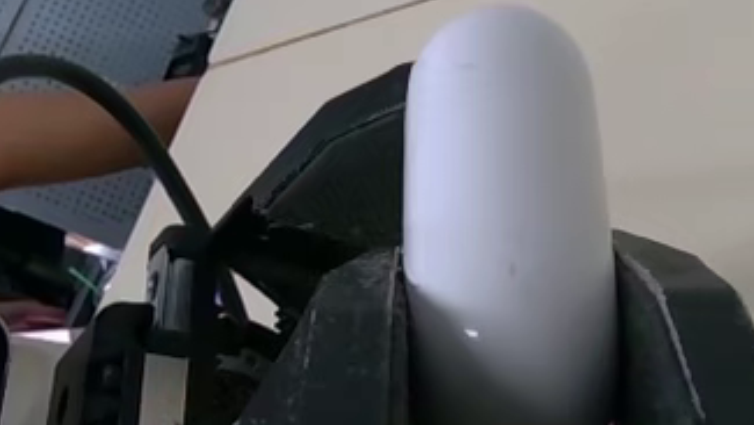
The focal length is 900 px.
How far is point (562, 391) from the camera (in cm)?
8.0
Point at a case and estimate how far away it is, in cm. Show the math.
Pixel: (506, 233)
Endpoints: (405, 260), (611, 246)
Size in pixels = √((611 - 405)² + (260 - 246)²) = 206 px
True size ≈ 1.9 cm
Distance from the camera = focal length · true size / size in pixels = 900 · 1.9 / 206 = 8.3 cm
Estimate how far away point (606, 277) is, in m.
0.084
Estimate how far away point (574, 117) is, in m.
0.089
